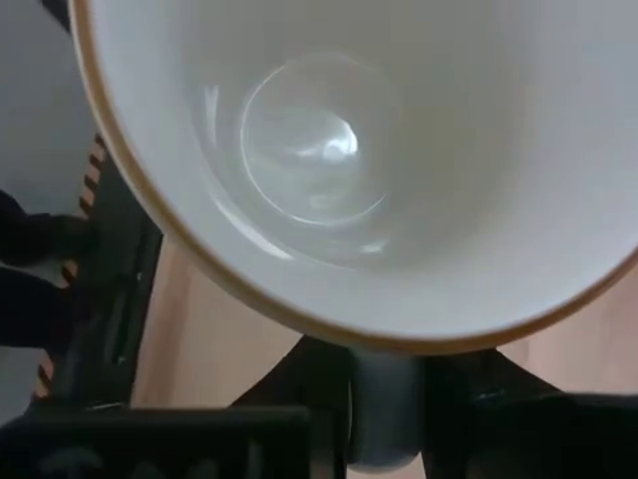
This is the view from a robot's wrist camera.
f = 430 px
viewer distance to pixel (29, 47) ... 119.1 centimeters.
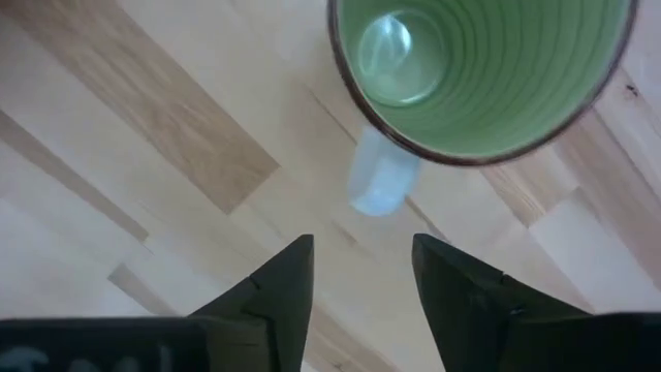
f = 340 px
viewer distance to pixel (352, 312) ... 23.2 centimeters.
